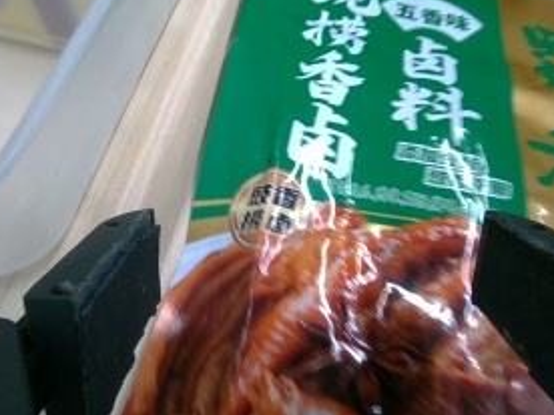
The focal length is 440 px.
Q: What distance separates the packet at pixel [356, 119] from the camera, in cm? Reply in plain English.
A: The packet at pixel [356, 119] is at a depth of 15.2 cm.
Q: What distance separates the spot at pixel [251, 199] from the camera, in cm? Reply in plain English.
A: The spot at pixel [251, 199] is at a depth of 13.5 cm.
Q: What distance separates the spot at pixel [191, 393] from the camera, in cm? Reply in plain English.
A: The spot at pixel [191, 393] is at a depth of 11.2 cm.
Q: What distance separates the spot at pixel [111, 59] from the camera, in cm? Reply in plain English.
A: The spot at pixel [111, 59] is at a depth of 12.0 cm.
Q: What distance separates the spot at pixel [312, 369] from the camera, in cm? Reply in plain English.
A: The spot at pixel [312, 369] is at a depth of 11.6 cm.
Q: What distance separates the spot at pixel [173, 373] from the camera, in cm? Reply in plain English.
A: The spot at pixel [173, 373] is at a depth of 11.4 cm.
